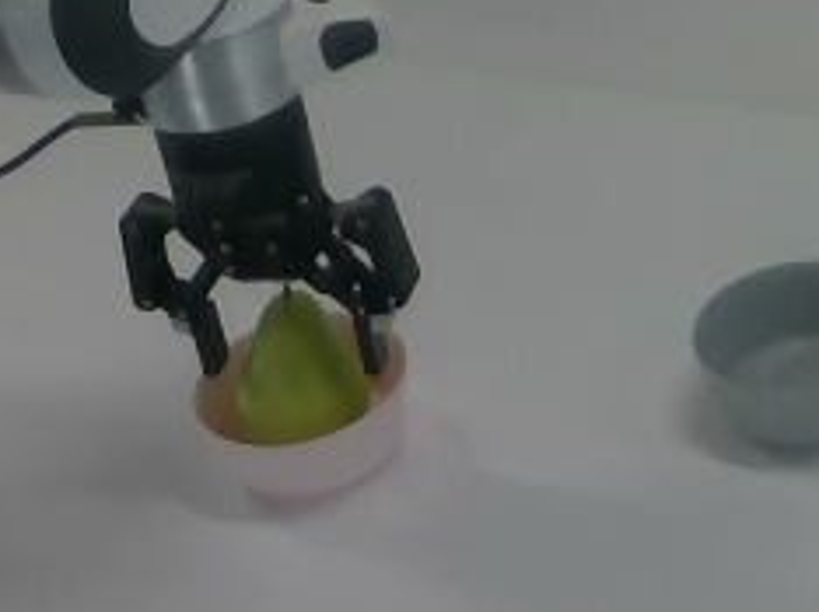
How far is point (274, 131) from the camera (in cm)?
104.7
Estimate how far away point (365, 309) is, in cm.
110.5
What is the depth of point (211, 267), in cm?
110.2
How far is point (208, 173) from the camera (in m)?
1.044
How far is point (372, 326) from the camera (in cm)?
111.8
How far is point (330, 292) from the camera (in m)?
1.100
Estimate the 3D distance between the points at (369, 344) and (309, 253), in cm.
6.1
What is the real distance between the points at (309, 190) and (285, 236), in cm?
3.0
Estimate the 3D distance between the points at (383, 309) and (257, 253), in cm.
7.2
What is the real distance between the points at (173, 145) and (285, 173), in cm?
5.6
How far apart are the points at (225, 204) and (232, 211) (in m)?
0.005
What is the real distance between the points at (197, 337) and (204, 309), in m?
0.015
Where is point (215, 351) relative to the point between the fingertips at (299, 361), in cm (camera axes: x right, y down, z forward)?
-4.6, -0.6, 0.1
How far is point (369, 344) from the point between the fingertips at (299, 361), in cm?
5.3
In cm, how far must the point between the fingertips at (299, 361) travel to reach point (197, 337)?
5.5
